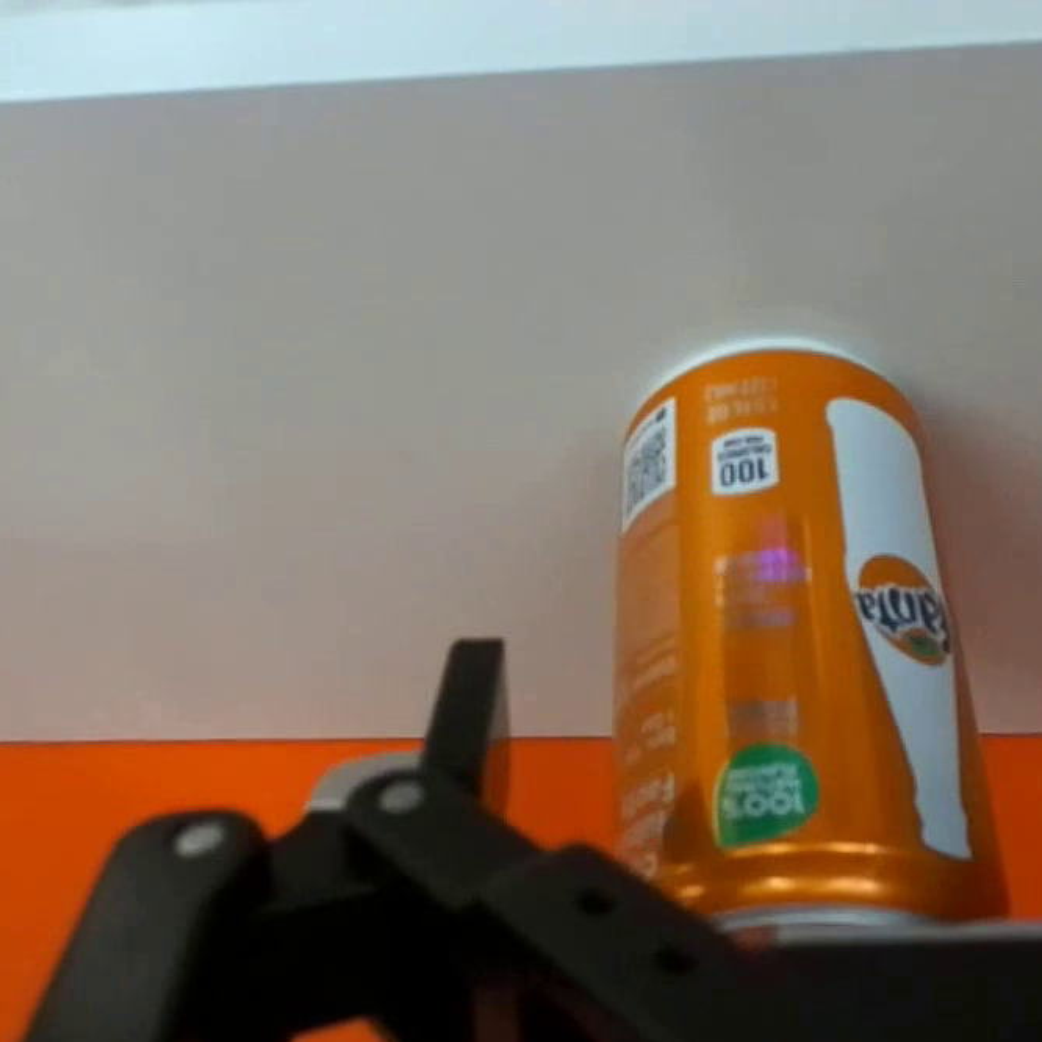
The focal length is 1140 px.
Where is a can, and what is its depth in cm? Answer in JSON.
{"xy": [798, 761], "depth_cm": 15.0}
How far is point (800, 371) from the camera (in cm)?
19.3
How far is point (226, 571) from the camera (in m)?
0.257
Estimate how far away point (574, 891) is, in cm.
9.2
